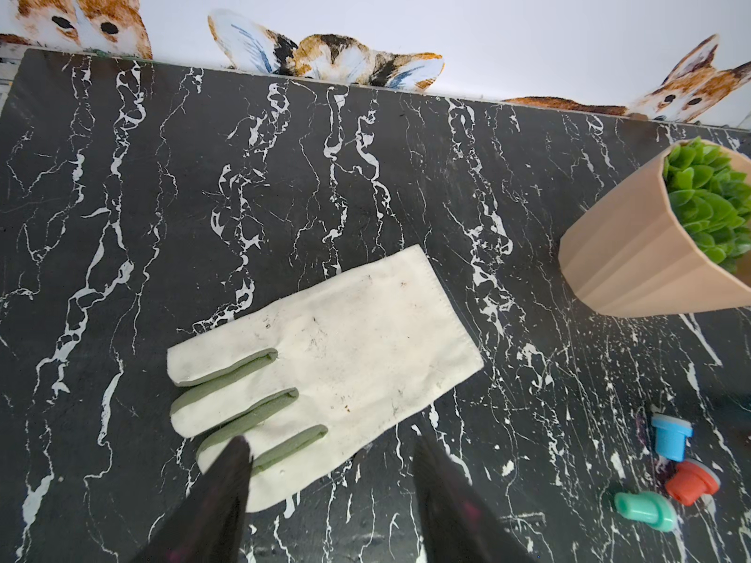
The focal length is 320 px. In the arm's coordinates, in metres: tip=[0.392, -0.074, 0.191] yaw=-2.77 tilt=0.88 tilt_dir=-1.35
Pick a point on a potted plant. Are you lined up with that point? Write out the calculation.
Potted plant: pixel (675, 244)
Where the gripper would land if it went straight down: (298, 431)
Error right in the picture ~ 0.271 m
Error up in the picture ~ 0.122 m
Picture right, in the arm's axes = (cos(yaw), sin(yaw)) = (cos(-2.77), sin(-2.77)) = (-0.932, -0.363)
Picture up, in the arm's axes = (-sin(yaw), cos(yaw)) = (0.363, -0.932)
Move = error right * picture right + error up * picture up = 0.271 * (-0.932, -0.363) + 0.122 * (0.363, -0.932) = (-0.208, -0.212) m
New position = tip + move = (0.392, -0.074) + (-0.208, -0.212) = (0.184, -0.286) m
Distance to move = sqrt((-0.208)**2 + (-0.212)**2) = 0.297 m
Lined up (within 0.02 m)? 0.297 >= 0.02, so no
